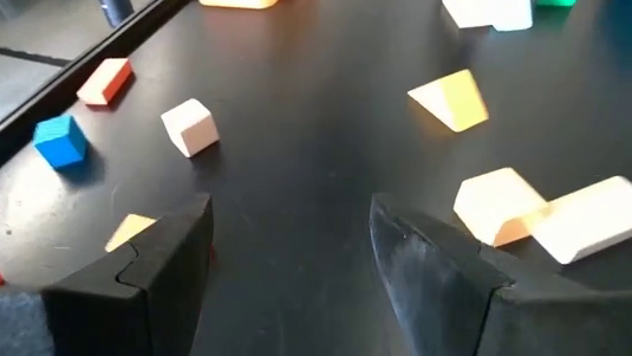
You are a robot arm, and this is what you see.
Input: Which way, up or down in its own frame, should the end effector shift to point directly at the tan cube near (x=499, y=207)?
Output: down
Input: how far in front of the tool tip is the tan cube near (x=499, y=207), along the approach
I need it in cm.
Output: 8.8
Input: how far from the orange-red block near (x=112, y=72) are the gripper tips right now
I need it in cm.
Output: 34.4
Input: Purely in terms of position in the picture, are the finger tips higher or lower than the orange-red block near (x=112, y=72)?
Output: lower
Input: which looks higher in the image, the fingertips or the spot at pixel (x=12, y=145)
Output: the spot at pixel (x=12, y=145)
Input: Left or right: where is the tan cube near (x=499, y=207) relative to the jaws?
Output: right
